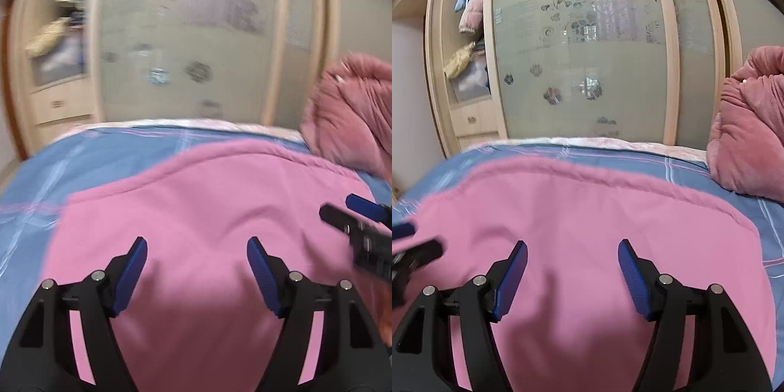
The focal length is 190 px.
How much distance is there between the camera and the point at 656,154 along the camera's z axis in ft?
1.570

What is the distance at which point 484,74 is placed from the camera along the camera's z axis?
2.122ft

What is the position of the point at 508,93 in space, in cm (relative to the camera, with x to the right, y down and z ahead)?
(-32.8, -44.3, 64.3)

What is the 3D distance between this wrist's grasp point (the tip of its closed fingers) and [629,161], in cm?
34.0

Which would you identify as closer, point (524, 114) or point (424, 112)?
point (524, 114)

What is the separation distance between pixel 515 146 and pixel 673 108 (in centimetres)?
56.2

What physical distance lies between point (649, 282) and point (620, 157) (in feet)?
1.319

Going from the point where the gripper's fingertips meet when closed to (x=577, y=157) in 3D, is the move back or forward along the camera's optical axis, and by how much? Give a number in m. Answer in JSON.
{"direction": "forward", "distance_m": 0.305}

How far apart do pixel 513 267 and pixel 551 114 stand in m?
0.710

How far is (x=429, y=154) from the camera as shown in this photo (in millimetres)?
1282

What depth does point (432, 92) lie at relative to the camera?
66.3cm

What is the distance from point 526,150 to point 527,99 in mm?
332

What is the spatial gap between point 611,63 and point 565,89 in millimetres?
200

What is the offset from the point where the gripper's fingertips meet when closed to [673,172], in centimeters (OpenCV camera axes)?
(21.1, -9.2, 26.7)

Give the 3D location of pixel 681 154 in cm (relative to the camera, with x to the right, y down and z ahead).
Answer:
(28.2, -12.4, 49.0)

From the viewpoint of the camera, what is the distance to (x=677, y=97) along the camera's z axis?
53.3 centimetres

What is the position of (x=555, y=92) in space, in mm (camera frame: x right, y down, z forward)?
(-119, -401, 623)

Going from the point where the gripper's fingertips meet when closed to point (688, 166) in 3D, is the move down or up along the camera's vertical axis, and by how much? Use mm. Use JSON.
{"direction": "up", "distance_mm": 113}

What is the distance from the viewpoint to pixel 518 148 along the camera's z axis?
1.642 ft

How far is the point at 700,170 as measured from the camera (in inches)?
16.27

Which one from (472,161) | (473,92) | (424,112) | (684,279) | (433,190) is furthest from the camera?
(424,112)

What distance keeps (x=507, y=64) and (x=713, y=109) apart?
0.843 metres

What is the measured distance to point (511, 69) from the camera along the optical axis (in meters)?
0.577

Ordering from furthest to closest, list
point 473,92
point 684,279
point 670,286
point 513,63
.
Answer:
point 473,92, point 513,63, point 684,279, point 670,286

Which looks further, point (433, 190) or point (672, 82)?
point (672, 82)

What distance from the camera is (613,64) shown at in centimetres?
52.3
